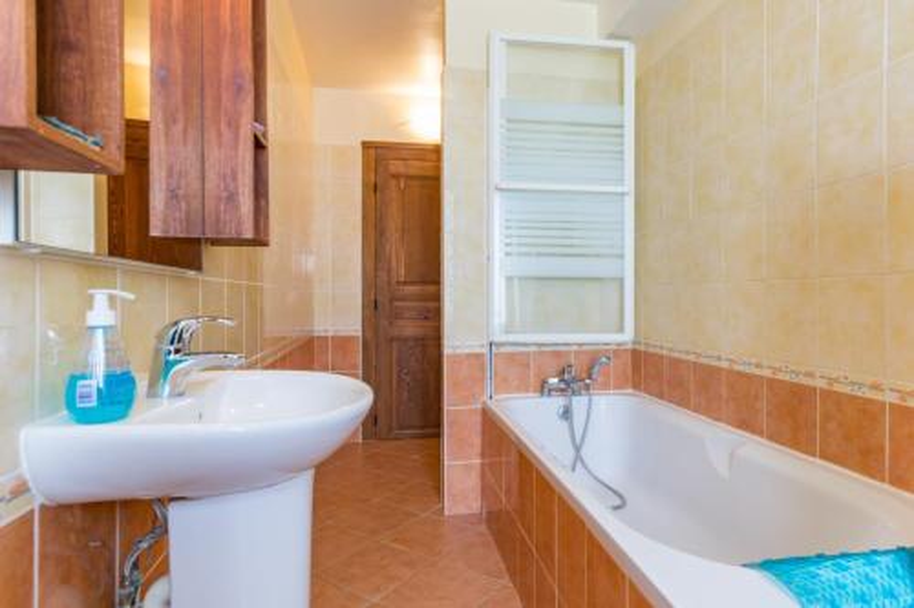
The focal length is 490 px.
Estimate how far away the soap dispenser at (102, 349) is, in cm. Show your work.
Edge pixels: (99, 288), (99, 424)
True size ~ 21.4 cm
Size in the image = 424 - 288 = 136 px
Depth = focal length * true size / size in the image = 490 * 21.4 / 136 = 77.1 cm
